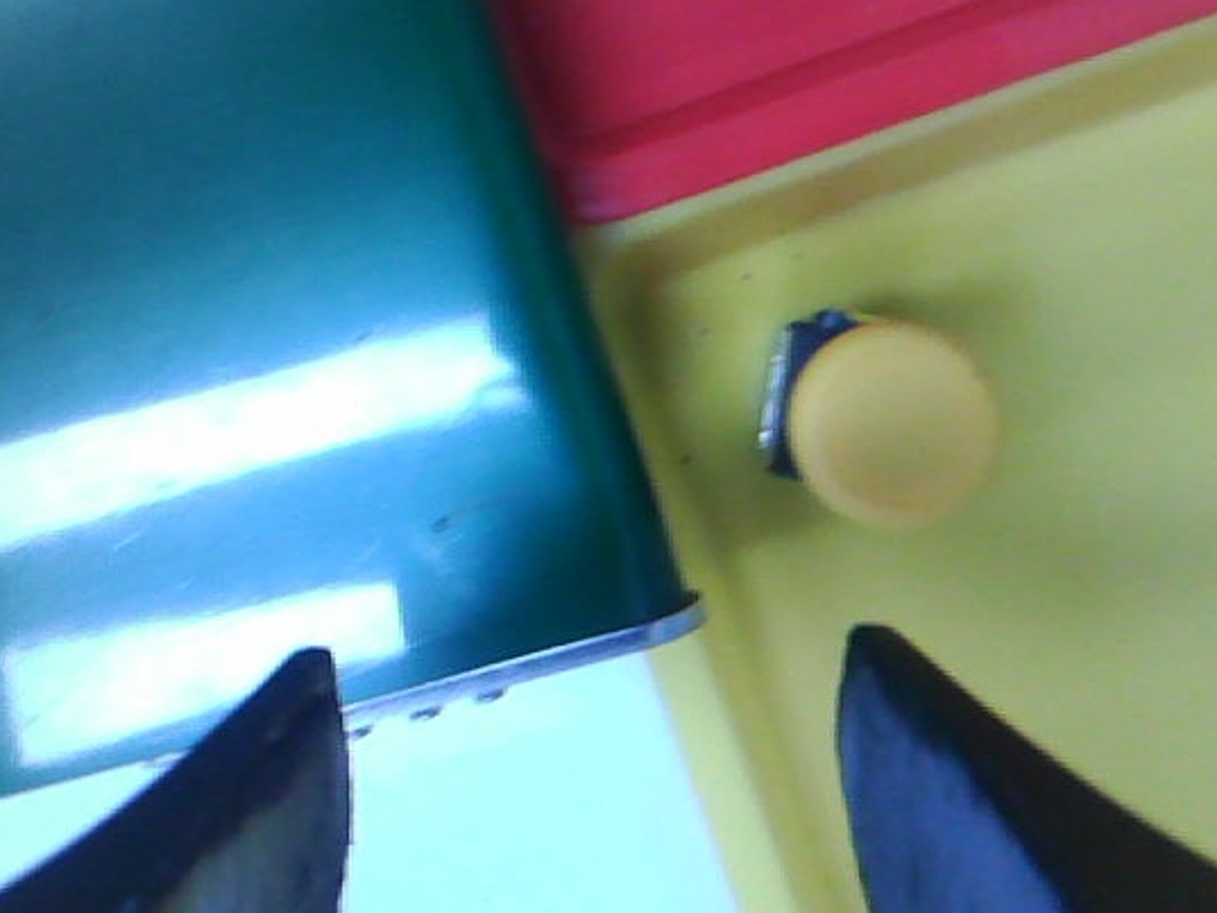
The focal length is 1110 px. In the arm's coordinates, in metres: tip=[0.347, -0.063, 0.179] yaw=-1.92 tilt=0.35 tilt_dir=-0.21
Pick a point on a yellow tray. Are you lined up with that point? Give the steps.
Yellow tray: at (1100, 220)
Where the gripper would land: (630, 582)
Gap right in the picture ≈ 0.115 m
Gap up in the picture ≈ 0.077 m
Picture right, in the arm's axes = (cos(yaw), sin(yaw)) = (cos(-1.92), sin(-1.92)) = (-0.342, -0.940)
Picture up, in the arm's axes = (-sin(yaw), cos(yaw)) = (0.940, -0.342)
Move = gap right · picture right + gap up · picture up = 0.115 · (-0.342, -0.940) + 0.077 · (0.940, -0.342) = (0.033, -0.134) m
Target = tip + move = (0.347, -0.063) + (0.033, -0.134) = (0.380, -0.197) m
Length of the move = √(0.033² + (-0.134)²) = 0.138 m
Lined up (within 0.02 m)? 0.138 ≥ 0.02, so no
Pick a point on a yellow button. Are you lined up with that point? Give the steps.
Yellow button: at (894, 411)
Where the gripper would land: (630, 582)
Gap right in the picture ≈ 0.048 m
Gap up in the picture ≈ 0.032 m
Picture right, in the arm's axes = (cos(yaw), sin(yaw)) = (cos(-1.92), sin(-1.92)) = (-0.342, -0.940)
Picture up, in the arm's axes = (-sin(yaw), cos(yaw)) = (0.940, -0.342)
Move = gap right · picture right + gap up · picture up = 0.048 · (-0.342, -0.940) + 0.032 · (0.940, -0.342) = (0.014, -0.056) m
Target = tip + move = (0.347, -0.063) + (0.014, -0.056) = (0.361, -0.119) m
Length of the move = √(0.014² + (-0.056)²) = 0.058 m
Lined up (within 0.02 m)? 0.058 ≥ 0.02, so no
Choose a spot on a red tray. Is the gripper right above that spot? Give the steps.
Red tray: at (703, 44)
Where the gripper would land: (630, 582)
Gap right in the picture ≈ 0.018 m
Gap up in the picture ≈ 0.122 m
Picture right, in the arm's axes = (cos(yaw), sin(yaw)) = (cos(-1.92), sin(-1.92)) = (-0.342, -0.940)
Picture up, in the arm's axes = (-sin(yaw), cos(yaw)) = (0.940, -0.342)
Move = gap right · picture right + gap up · picture up = 0.018 · (-0.342, -0.940) + 0.122 · (0.940, -0.342) = (0.109, -0.059) m
Target = tip + move = (0.347, -0.063) + (0.109, -0.059) = (0.456, -0.122) m
Length of the move = √(0.109² + (-0.059)²) = 0.124 m
Lined up (within 0.02 m)? 0.124 ≥ 0.02, so no
